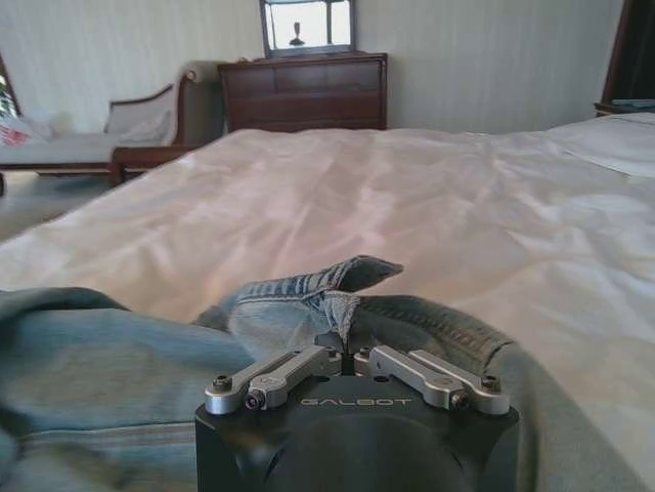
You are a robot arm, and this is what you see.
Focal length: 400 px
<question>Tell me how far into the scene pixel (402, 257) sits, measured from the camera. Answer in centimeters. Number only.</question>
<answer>47.5</answer>
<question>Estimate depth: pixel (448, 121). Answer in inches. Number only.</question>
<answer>124.0</answer>
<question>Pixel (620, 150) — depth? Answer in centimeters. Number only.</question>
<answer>86.7</answer>
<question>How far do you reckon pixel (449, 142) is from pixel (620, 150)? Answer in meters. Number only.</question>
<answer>0.420</answer>
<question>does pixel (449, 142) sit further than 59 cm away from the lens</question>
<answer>Yes</answer>
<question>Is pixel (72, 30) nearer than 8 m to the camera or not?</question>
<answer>Yes</answer>
